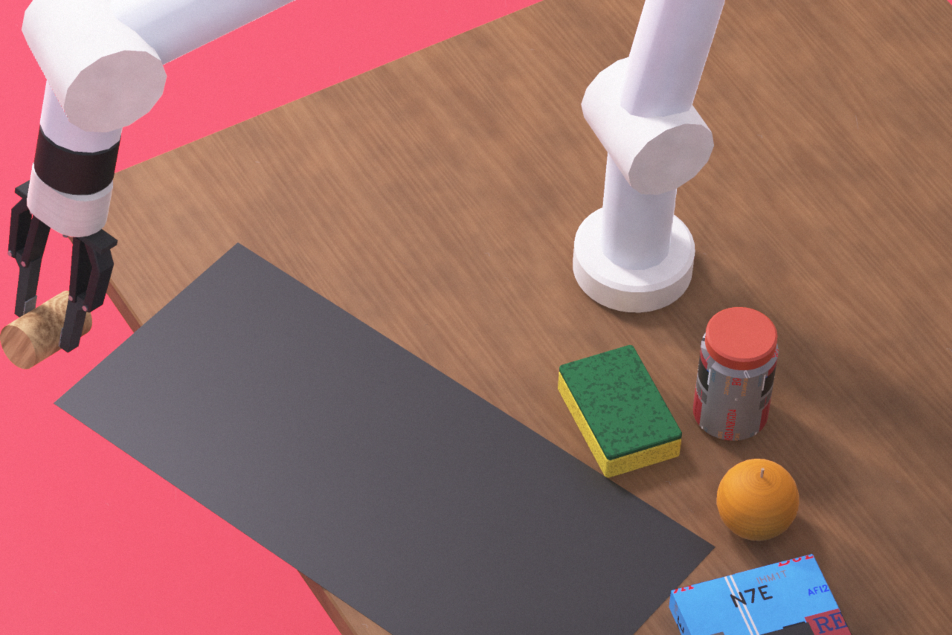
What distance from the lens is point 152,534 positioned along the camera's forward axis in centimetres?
354.1

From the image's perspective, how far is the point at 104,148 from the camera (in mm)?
2456

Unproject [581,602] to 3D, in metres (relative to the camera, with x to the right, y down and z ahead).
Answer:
(0.085, 0.231, 2.668)

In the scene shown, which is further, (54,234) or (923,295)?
(54,234)

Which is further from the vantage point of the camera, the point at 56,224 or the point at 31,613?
the point at 31,613

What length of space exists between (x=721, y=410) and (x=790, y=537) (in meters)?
0.12

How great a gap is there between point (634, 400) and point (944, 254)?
13.74 inches

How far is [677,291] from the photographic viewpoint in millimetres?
2867

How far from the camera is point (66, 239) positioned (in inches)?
150.00

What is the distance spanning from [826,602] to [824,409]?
0.22m

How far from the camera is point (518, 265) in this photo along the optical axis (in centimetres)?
290.0

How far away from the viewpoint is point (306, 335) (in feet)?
9.32

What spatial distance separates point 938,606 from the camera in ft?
8.78

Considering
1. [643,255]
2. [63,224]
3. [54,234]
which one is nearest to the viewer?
[63,224]

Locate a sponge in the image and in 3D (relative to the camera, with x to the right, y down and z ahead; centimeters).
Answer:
[619, 410], at (12.1, 7.8, 275.8)

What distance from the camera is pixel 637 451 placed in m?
2.74

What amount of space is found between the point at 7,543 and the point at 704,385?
3.490ft

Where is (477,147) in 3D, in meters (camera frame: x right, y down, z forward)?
(0.001, -0.155, 2.991)
